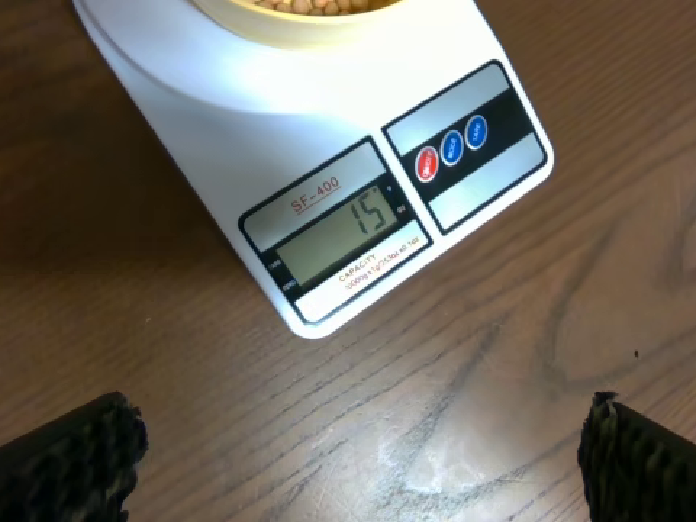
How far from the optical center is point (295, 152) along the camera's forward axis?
7.53 inches

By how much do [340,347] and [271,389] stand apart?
35mm

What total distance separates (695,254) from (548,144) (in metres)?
0.115

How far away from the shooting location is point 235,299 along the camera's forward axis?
0.207 metres

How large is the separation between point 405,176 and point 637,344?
157 millimetres

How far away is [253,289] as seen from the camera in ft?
0.683

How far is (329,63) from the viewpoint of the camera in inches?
7.29

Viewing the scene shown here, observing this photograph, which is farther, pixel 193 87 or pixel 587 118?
pixel 587 118

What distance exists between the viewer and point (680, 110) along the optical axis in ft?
0.837

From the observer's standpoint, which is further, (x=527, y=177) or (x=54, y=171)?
(x=527, y=177)

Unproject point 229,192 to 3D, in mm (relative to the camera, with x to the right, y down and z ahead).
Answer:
(-46, -27, 186)

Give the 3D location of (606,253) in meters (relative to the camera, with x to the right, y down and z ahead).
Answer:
(0.137, -0.004, 0.242)

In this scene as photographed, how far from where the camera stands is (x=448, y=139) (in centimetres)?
20.7

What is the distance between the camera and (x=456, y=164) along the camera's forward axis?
208mm

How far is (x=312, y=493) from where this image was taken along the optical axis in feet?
0.684

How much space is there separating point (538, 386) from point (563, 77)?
16.1 cm

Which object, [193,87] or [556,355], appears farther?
[556,355]

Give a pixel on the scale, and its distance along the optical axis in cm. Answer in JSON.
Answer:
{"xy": [189, 100], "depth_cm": 17.9}
